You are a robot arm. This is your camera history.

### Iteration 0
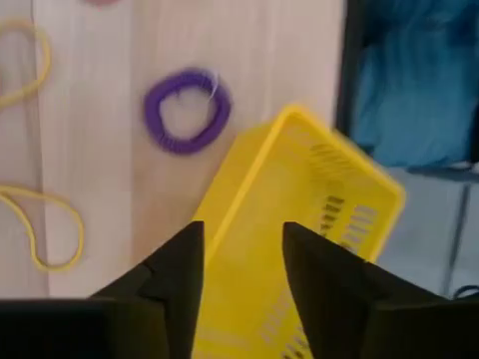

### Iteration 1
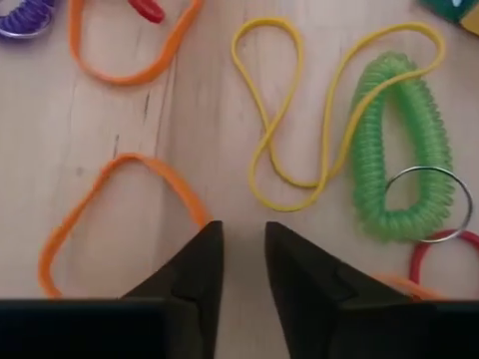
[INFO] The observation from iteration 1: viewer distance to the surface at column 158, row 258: 0.11 meters
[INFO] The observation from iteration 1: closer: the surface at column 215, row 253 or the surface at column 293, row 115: the surface at column 215, row 253
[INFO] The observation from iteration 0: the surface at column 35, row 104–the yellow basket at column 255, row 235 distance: 0.16 meters
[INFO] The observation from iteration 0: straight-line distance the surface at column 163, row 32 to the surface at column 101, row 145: 0.07 meters
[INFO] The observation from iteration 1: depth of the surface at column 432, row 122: 0.11 meters
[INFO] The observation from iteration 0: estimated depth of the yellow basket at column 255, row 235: 0.23 meters
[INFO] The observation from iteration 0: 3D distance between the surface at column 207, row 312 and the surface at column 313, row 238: 0.16 meters
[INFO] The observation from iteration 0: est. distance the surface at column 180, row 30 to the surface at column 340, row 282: 0.17 meters
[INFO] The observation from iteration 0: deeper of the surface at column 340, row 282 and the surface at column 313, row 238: the surface at column 313, row 238
